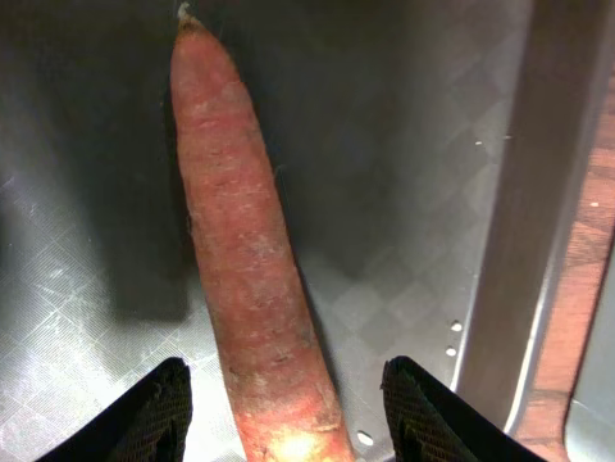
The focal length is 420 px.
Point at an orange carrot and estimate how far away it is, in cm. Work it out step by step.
Position in the image: (285, 403)
Edges: (197, 257), (286, 231)
Size in the image = sqrt((286 - 197)^2 + (257 - 231)^2) = 93 px
Real size: about 2.0 cm
Distance from the camera = focal length * real size / size in the image = 420 * 2.0 / 93 = 9.0 cm
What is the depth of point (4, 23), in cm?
8.7
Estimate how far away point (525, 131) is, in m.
0.115
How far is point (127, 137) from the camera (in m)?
0.097
